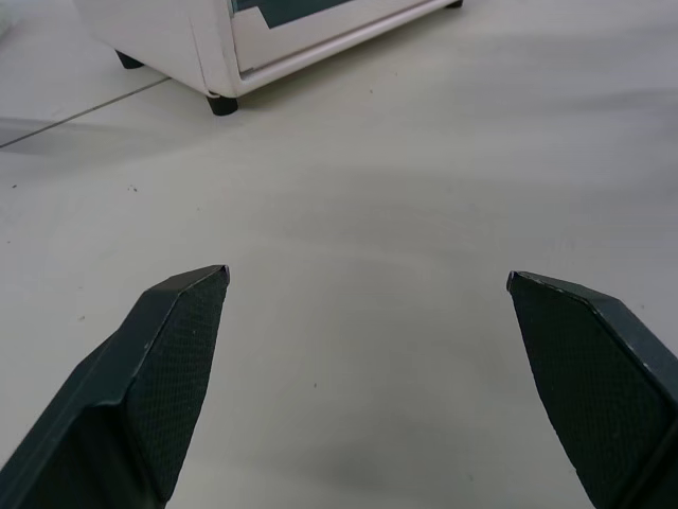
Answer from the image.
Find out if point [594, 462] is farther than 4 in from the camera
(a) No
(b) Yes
(a) No
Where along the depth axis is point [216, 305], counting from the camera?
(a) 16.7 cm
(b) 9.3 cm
(b) 9.3 cm
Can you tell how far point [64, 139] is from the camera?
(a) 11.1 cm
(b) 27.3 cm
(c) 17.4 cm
(b) 27.3 cm
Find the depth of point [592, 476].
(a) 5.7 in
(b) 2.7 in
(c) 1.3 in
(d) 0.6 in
(b) 2.7 in
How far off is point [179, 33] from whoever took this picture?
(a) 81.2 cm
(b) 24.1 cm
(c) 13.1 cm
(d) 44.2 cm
(b) 24.1 cm
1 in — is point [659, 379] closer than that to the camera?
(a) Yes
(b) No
(b) No
